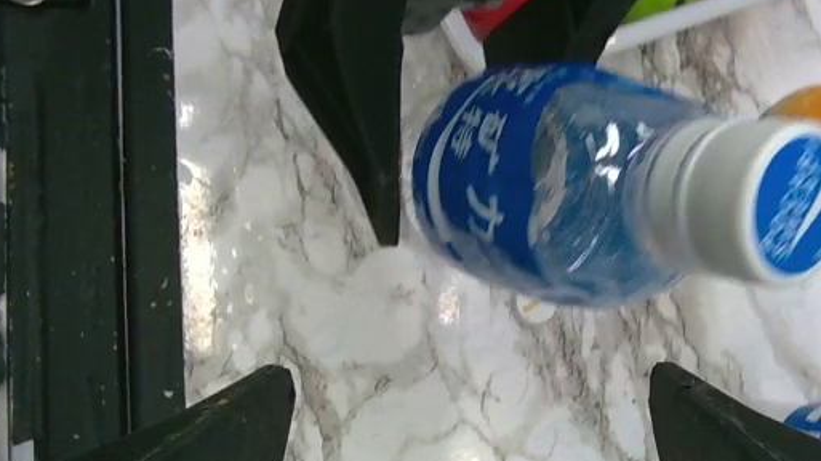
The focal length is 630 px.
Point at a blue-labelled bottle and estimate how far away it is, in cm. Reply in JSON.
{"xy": [576, 184], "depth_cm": 13.2}
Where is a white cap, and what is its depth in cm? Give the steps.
Position in the image: (748, 196)
Edge pixels: (748, 120), (748, 280)
Size in the image = 280 - 120 = 160 px
Physical size: about 2.8 cm
Distance from the camera = focal length * physical size / size in the image = 630 * 2.8 / 160 = 11.0 cm
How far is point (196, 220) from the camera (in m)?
0.41
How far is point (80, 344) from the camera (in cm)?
38.7
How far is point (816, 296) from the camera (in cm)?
49.2
